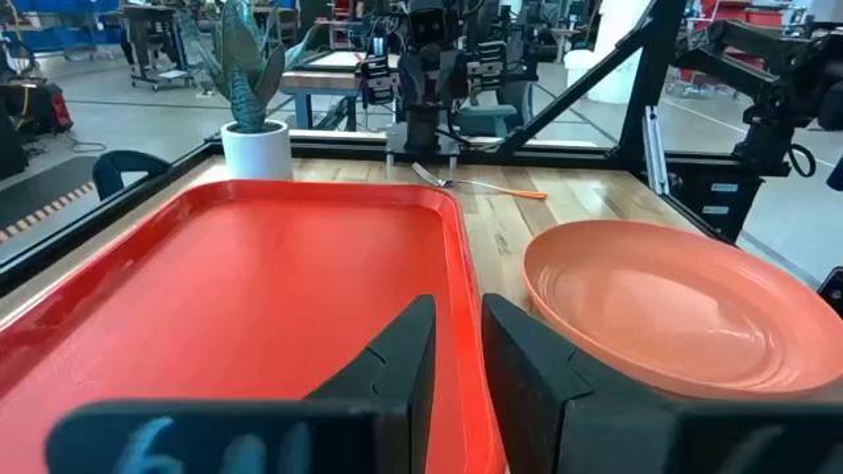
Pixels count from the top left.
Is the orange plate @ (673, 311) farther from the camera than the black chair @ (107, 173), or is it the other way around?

The black chair

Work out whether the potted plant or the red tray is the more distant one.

The potted plant

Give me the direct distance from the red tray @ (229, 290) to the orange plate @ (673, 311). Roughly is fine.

41 cm

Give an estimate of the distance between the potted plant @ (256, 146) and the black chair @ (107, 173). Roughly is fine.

21 cm

